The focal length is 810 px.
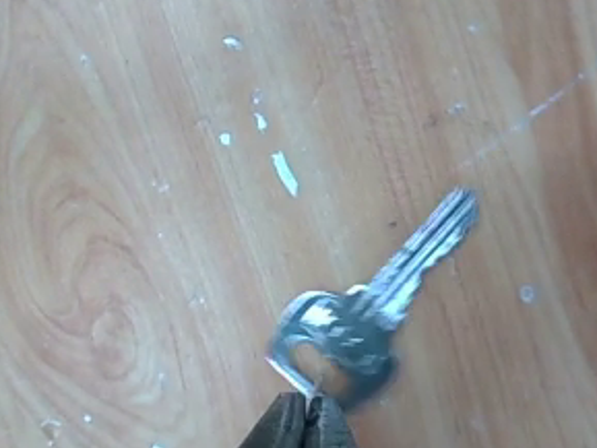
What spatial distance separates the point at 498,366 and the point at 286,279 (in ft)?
0.156

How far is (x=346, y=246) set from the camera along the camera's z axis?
0.531 ft

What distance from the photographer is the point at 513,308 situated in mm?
161

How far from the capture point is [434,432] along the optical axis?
16.6 centimetres

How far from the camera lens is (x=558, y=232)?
0.516ft

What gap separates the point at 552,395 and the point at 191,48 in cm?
10.1

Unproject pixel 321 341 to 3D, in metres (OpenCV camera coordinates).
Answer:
(0.005, 0.024, 0.165)

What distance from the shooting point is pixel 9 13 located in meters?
0.161

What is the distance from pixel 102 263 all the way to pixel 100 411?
33 mm

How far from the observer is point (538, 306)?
0.160 metres

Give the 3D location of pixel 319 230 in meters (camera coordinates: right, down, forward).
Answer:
(0.004, 0.001, 0.162)

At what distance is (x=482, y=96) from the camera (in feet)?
0.508

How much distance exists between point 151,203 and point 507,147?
7.1 cm

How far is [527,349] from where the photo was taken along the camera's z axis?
162 millimetres

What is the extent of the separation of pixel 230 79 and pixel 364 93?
0.026 meters

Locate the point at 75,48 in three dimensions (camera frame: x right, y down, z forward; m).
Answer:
(-0.043, -0.033, 0.161)

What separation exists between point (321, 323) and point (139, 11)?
70mm

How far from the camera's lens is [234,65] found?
0.158 metres
